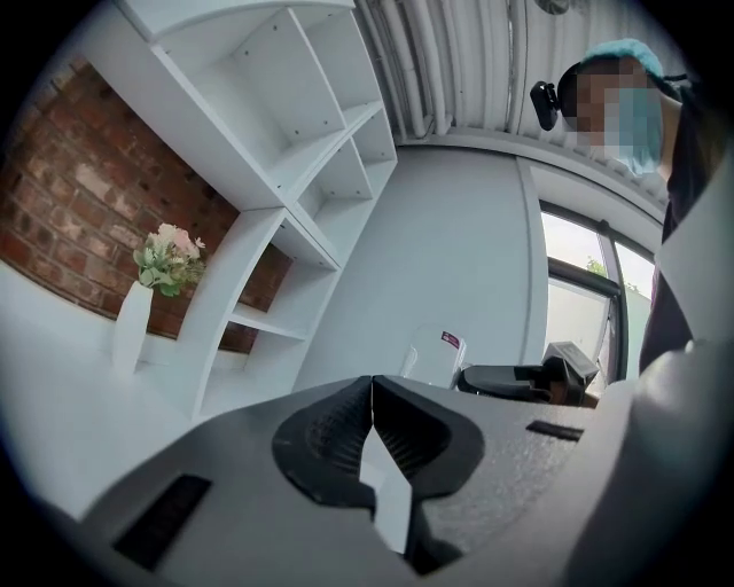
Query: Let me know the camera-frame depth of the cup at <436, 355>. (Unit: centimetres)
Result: 19.5
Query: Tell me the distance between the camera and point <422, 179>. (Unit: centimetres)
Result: 112.5
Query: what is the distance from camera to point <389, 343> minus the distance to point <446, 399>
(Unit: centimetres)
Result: 70.2
